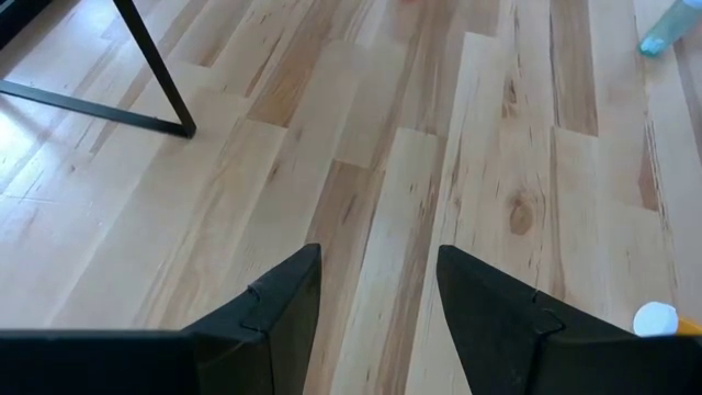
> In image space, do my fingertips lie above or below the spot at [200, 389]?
In the picture, the fingertips are above the spot at [200, 389].
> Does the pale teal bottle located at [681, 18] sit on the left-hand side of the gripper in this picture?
No.
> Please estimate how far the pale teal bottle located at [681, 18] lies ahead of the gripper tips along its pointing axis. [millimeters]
272 millimeters in the pointing direction.
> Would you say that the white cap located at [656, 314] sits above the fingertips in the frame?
No.
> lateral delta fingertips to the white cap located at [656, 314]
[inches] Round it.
Maybe 7 inches right.
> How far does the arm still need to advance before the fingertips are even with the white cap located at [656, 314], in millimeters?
93 millimeters in the pointing direction.
